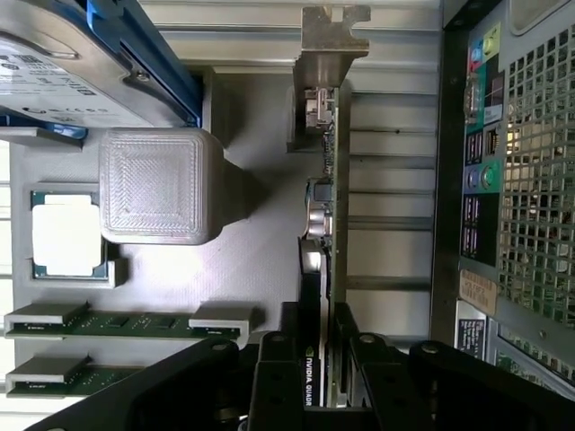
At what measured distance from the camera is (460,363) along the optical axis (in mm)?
96

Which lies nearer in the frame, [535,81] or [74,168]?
[535,81]

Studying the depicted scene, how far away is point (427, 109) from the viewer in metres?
0.226

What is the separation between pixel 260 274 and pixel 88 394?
123 mm

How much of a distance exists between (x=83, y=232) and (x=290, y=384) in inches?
7.16

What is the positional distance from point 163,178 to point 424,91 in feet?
0.650

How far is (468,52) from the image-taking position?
0.673 feet

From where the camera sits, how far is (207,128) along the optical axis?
0.181m

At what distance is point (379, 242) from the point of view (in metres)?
0.232

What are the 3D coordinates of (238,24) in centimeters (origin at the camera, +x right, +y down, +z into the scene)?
(-3.1, -12.6, 22.6)

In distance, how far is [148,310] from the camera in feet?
0.754

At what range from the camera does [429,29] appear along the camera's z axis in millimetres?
222

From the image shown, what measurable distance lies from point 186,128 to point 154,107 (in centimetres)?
9.5

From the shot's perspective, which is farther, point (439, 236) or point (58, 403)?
point (58, 403)

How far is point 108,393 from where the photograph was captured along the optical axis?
0.080m

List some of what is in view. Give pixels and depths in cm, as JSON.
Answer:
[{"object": "small square processor chip", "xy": [66, 234], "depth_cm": 21.2}, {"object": "gpu", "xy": [322, 233], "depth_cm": 15.3}, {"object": "raised grey block", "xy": [161, 186], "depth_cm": 8.3}, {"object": "silver hard drive", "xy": [55, 64], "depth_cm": 12.0}]

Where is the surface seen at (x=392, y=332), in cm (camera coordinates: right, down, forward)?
(7.0, 7.5, 23.3)
